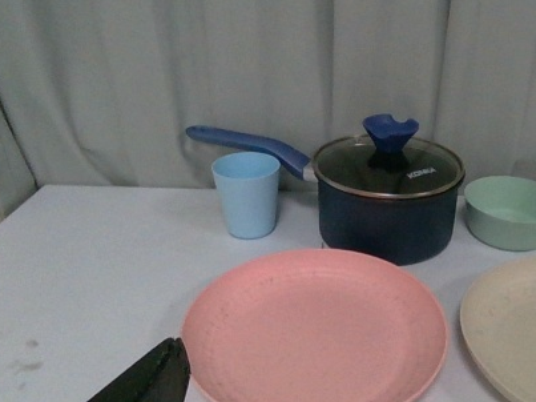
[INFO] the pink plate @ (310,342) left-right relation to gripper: Left.
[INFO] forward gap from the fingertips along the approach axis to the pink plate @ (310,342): 10.9 inches.
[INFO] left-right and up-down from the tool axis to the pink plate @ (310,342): 1.5 inches left and 9.8 inches down.
